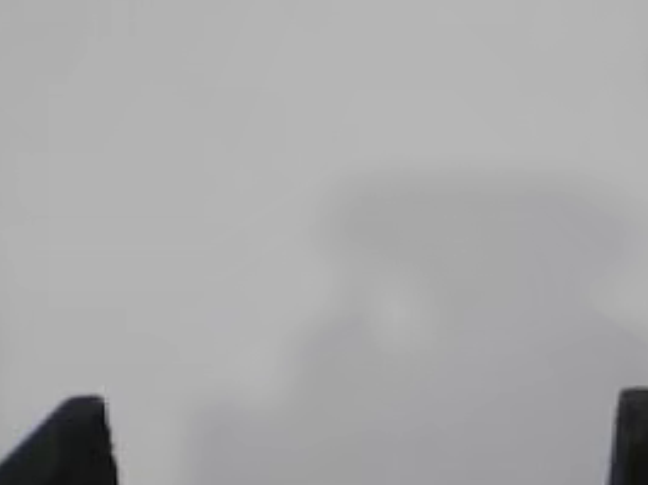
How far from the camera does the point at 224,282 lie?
39.0 cm

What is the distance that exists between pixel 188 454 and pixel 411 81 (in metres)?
0.160

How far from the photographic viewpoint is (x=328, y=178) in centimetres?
41.0

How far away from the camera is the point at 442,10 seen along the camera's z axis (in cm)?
44.9

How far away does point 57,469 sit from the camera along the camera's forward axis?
10.0 cm

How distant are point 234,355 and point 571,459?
108 mm

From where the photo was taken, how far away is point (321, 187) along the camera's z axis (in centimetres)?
40.8

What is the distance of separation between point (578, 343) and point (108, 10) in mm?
221

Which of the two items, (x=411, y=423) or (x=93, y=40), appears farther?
(x=93, y=40)

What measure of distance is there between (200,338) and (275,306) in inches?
1.02

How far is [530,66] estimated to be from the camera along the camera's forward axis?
0.432 meters

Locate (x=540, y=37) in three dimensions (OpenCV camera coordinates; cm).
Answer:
(8.0, -7.6, 43.9)

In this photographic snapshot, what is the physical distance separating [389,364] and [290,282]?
0.044 m

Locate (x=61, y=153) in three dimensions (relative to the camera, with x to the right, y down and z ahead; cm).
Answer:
(-9.2, -3.1, 42.3)

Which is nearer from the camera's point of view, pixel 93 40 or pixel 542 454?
pixel 542 454

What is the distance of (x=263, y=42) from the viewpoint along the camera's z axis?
44.6 cm

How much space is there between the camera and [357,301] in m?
0.383

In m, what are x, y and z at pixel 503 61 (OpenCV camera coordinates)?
(0.066, -0.067, 0.434)

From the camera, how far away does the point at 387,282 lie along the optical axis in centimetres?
38.7
